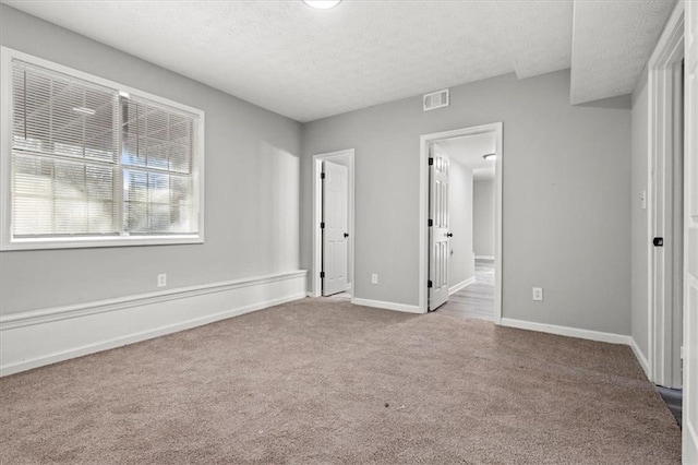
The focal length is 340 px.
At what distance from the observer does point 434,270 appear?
4188 mm

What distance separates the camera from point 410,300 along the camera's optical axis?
4.11 meters

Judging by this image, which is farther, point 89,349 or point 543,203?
point 543,203

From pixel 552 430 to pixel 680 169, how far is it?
5.86ft

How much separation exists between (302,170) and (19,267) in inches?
131

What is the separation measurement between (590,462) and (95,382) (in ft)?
9.14

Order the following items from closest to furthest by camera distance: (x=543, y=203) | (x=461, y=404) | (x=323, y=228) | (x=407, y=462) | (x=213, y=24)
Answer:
1. (x=407, y=462)
2. (x=461, y=404)
3. (x=213, y=24)
4. (x=543, y=203)
5. (x=323, y=228)

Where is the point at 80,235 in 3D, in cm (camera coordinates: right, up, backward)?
(-219, -2, -278)

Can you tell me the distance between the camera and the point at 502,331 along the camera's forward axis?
3.29 m

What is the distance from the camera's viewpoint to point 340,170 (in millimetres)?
5473

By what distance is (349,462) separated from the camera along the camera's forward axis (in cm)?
144

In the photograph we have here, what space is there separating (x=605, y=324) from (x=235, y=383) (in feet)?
10.2

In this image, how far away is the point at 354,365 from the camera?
249 centimetres

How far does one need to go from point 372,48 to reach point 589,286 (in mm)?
2857

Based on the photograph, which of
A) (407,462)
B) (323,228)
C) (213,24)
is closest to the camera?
(407,462)

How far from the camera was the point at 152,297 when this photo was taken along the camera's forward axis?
10.4 feet

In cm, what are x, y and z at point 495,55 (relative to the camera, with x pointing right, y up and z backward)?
(132, 160, -307)

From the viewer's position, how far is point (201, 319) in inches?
141

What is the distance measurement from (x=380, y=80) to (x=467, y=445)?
3298mm

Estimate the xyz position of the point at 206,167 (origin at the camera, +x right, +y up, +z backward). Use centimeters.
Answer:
(-156, 71, -372)

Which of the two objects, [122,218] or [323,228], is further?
[323,228]

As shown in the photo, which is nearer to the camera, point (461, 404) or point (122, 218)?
point (461, 404)

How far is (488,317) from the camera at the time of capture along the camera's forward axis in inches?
154
